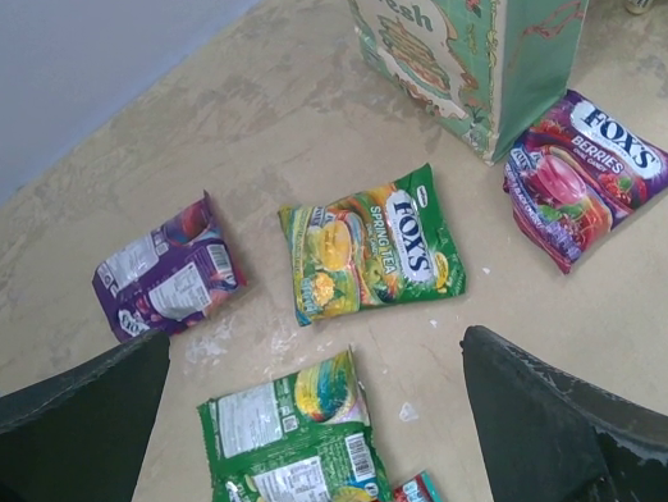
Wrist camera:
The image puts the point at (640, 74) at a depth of 506 mm.
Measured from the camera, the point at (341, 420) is 426 mm away.
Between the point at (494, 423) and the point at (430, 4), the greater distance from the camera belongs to the point at (430, 4).
